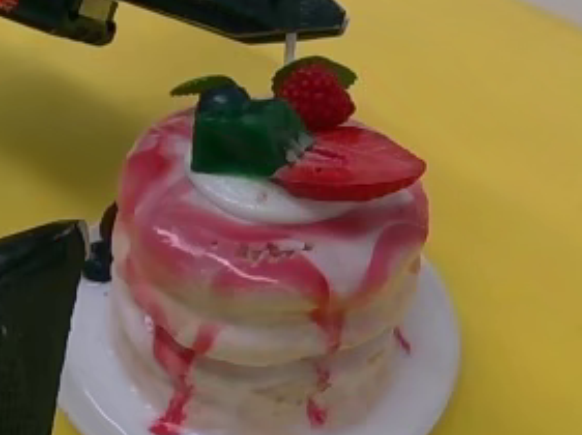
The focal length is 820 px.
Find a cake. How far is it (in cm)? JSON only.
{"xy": [270, 230], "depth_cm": 18.1}
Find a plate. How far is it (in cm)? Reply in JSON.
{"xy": [104, 407], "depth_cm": 20.7}
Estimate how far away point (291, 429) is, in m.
0.202
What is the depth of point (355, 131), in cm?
19.8
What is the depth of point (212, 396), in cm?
19.7
